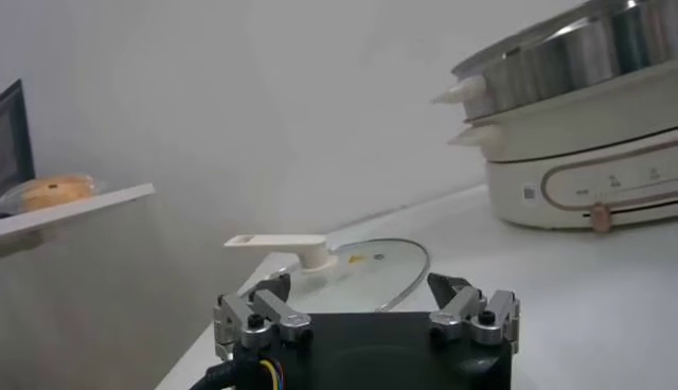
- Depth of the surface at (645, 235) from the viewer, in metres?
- Maybe 0.326 m.
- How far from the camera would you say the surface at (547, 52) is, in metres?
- It's 0.339 m away.
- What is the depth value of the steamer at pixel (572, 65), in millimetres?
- 328 mm from the camera.
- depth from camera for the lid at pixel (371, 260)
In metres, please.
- Looks like 0.466 m.
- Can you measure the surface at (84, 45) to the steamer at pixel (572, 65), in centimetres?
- Straight line: 96.1 cm.
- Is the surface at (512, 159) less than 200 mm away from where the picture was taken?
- no
